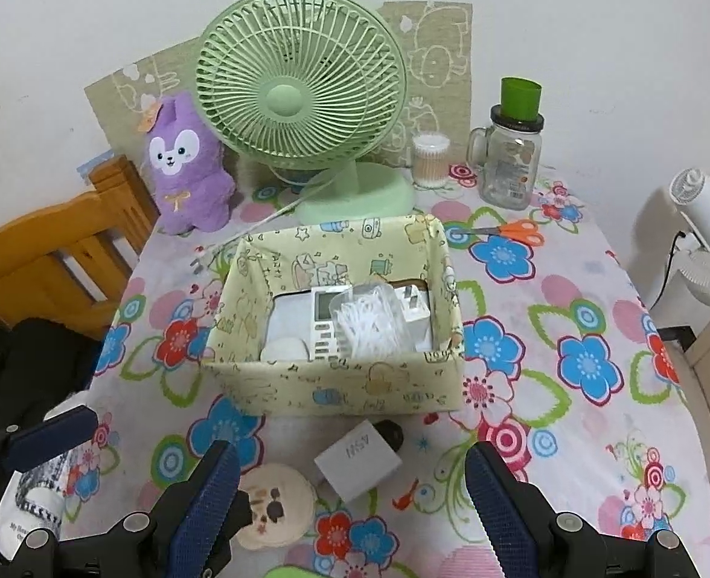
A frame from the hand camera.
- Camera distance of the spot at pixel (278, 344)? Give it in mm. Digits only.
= 360
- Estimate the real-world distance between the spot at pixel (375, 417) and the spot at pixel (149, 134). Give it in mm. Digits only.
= 513
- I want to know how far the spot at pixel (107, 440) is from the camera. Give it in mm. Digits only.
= 327
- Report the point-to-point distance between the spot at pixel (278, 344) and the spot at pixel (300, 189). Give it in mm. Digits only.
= 318
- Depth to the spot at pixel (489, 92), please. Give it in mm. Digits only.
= 509
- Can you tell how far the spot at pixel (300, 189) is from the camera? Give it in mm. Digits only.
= 591
